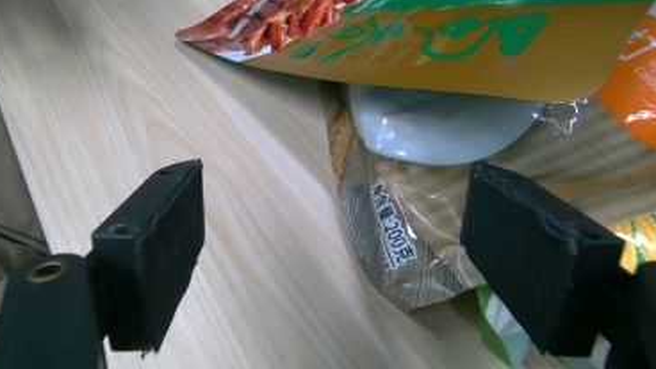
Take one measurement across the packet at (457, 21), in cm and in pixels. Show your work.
Physical size ≈ 22.1 cm
Endpoints: (204, 21), (637, 21)
Size in pixels = 637 - 204 = 433 px
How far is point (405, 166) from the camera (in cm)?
14.7
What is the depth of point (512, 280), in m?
0.078
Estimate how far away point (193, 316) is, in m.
0.156
